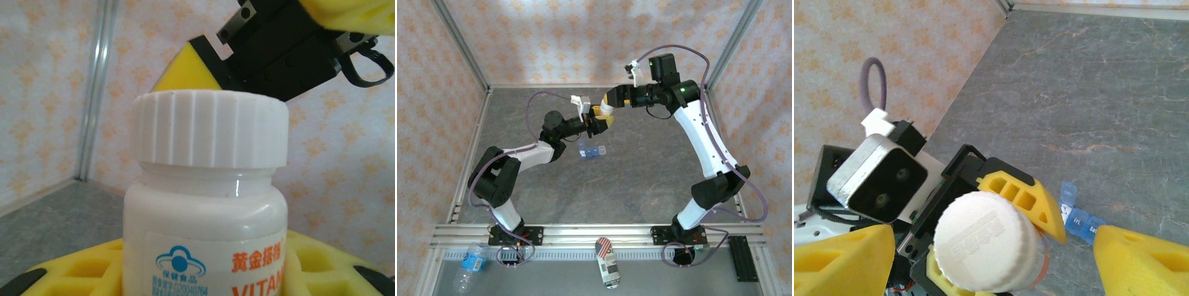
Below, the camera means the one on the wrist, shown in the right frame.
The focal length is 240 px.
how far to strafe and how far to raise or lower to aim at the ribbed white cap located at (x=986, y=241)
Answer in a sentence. Pointing the fingers straight at the ribbed white cap located at (x=986, y=241) calls for a shift of 4 millimetres to the left and 8 millimetres down.
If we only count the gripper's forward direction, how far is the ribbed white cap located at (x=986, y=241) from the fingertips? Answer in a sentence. Looking down the gripper's axis, the fingertips are behind the ribbed white cap located at (x=986, y=241) by 5 millimetres.
